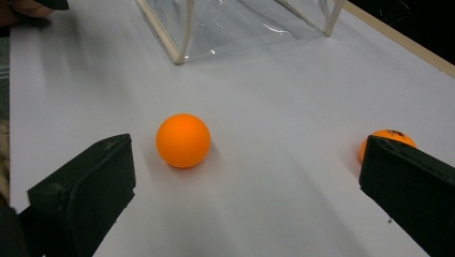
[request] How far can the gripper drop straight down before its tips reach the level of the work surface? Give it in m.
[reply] 0.073 meters
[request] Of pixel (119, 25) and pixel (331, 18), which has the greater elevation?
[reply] pixel (331, 18)
